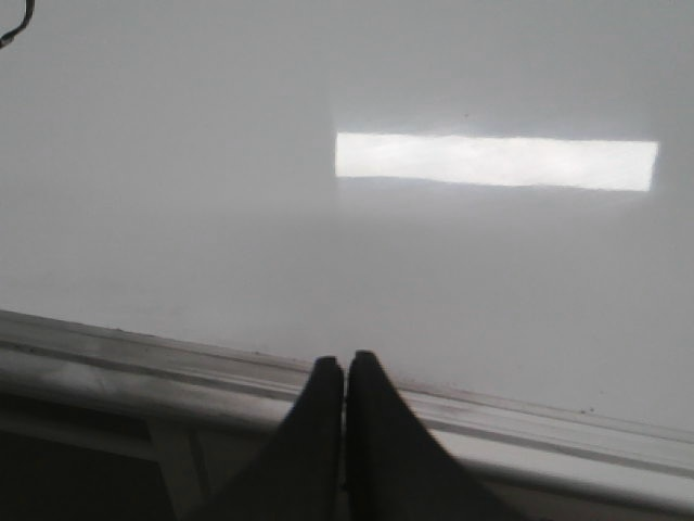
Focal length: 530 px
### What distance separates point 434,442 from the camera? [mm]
81 mm

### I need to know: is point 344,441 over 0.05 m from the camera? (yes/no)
yes

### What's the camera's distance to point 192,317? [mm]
172 mm

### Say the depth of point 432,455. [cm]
7.6 cm

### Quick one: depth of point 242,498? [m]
0.065 m

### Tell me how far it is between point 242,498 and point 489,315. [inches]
4.6 in

